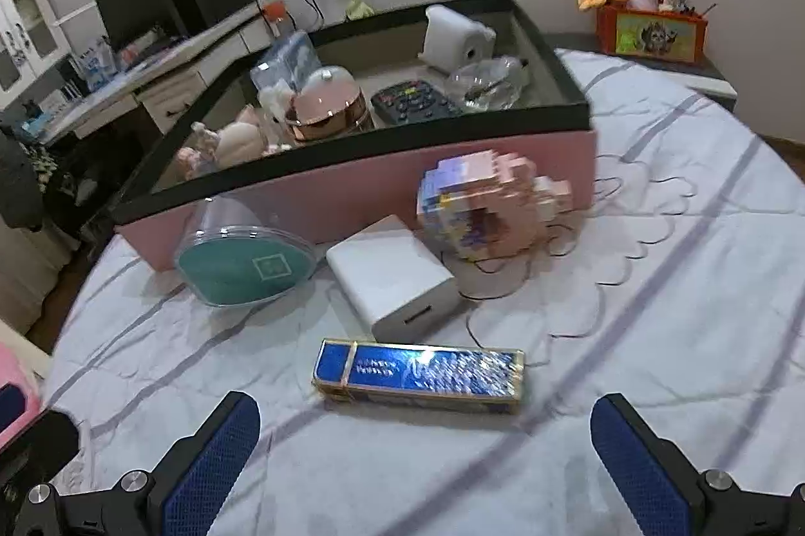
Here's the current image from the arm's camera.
Query: Which is closer: the dark tray, the white block at column 396, row 283?
Result: The white block
Query: What's the z-distance of the black remote from the camera? Spell it out.
Result: Twenty-five centimetres
Query: Does the white block at column 396, row 283 measure wider than 2 centimetres across? (yes/no)
Result: Yes
